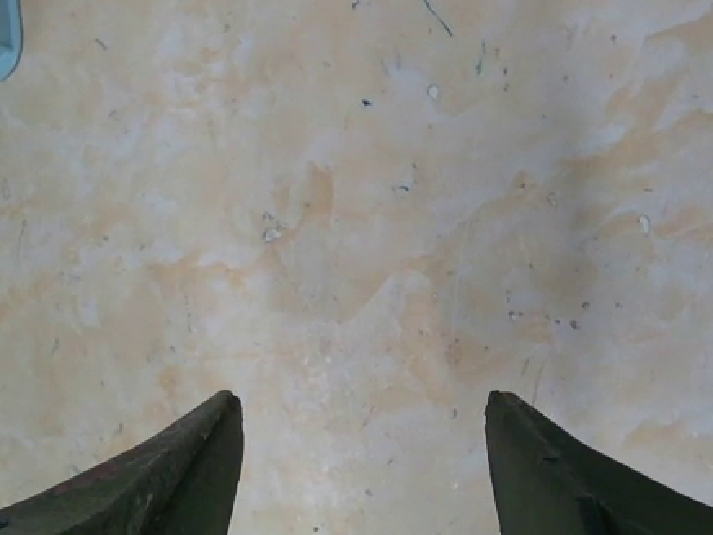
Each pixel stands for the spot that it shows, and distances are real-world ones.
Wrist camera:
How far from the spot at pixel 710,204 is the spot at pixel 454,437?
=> 11.7 centimeters
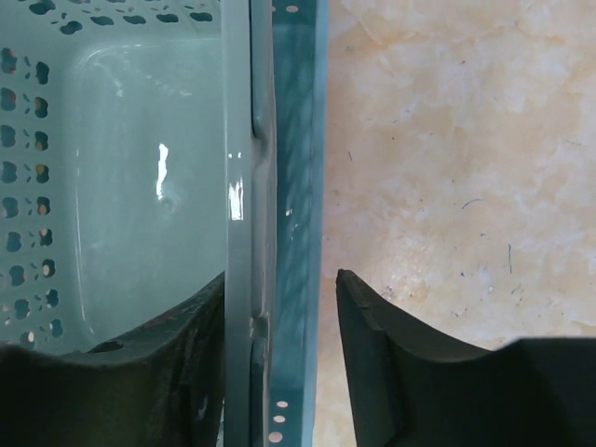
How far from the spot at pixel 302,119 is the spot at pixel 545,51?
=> 19.4 centimeters
